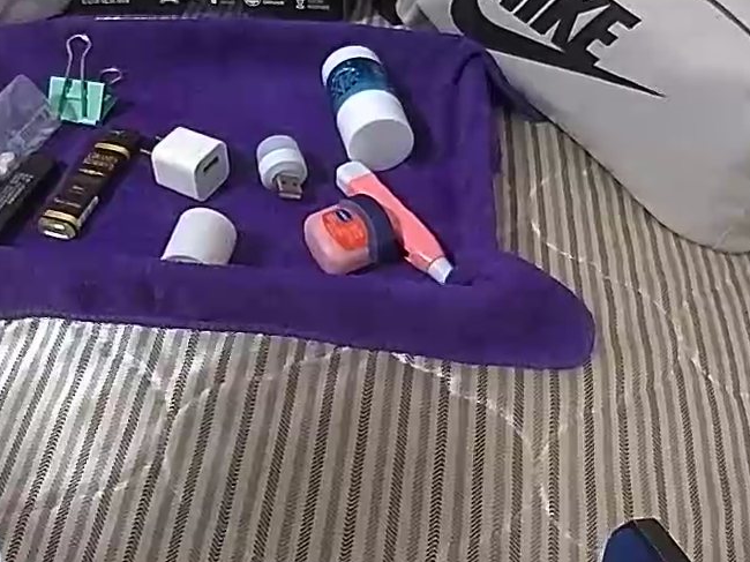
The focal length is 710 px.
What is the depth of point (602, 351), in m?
0.304
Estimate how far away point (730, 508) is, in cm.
25.4
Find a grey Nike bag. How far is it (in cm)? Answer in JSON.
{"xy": [692, 6], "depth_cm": 28.1}
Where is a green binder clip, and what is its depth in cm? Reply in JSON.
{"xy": [83, 95], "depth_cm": 39.9}
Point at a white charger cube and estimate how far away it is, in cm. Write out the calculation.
Location: (193, 162)
Opposite edges: (155, 147), (227, 179)
Size in pixels = √((227 − 155)² + (179 − 147)²) = 79 px
Actual size ≈ 4.1 cm
Depth = focal length × actual size ÷ size in pixels = 710 × 4.1 ÷ 79 = 36.8 cm
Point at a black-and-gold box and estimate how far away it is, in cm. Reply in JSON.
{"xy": [87, 187], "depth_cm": 35.8}
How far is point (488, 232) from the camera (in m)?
0.305
